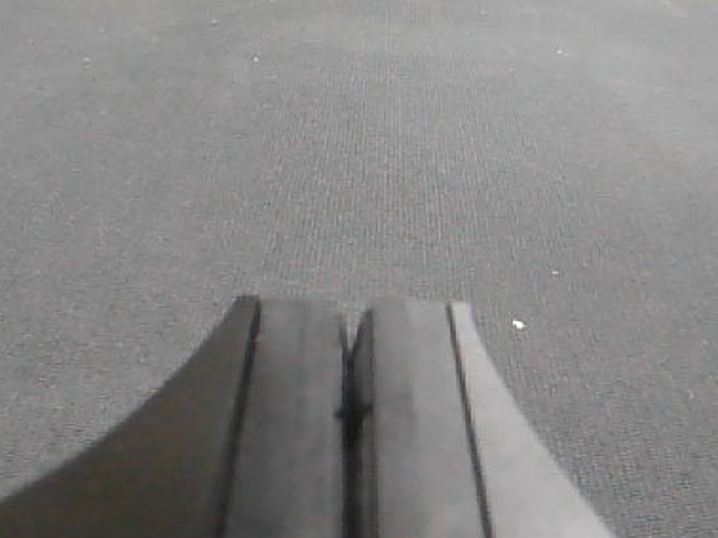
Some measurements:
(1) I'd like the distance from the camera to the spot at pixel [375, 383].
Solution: 9.6 centimetres.
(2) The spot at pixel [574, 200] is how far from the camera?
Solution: 45.8 centimetres.
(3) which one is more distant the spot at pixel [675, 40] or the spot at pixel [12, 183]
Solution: The spot at pixel [675, 40].
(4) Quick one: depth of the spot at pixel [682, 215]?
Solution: 46.2 centimetres.
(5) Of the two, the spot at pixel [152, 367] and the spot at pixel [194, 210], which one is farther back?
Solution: The spot at pixel [194, 210].
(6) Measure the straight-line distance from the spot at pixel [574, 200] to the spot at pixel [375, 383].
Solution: 37.9 centimetres.
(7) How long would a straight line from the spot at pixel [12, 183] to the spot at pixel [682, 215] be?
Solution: 31.3 centimetres.
